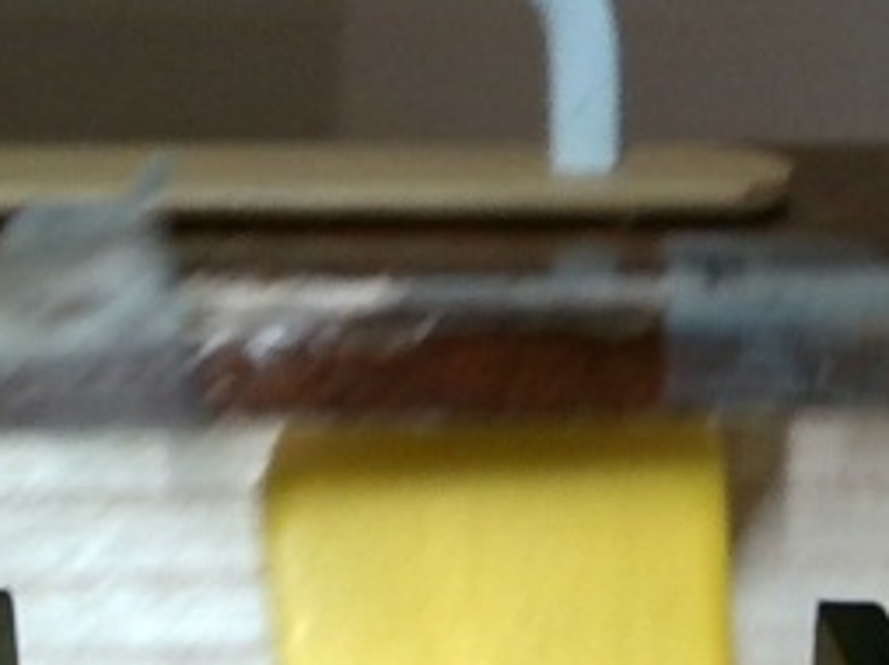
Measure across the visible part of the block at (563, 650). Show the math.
Real size ≈ 4.9 cm
Endpoints: (277, 664), (731, 642)
Size in pixels = √((731 − 277)² + (664 − 642)²) = 455 px
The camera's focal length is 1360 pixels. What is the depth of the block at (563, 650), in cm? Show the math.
Depth = focal length × real size ÷ size in pixels = 1360 × 4.9 ÷ 455 = 14.6 cm
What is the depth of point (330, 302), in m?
0.116
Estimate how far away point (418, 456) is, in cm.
14.0
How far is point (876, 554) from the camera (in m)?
0.197
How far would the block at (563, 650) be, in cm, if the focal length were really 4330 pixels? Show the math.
Depth = focal length × real size ÷ size in pixels = 4330 × 4.9 ÷ 455 = 46.6 cm
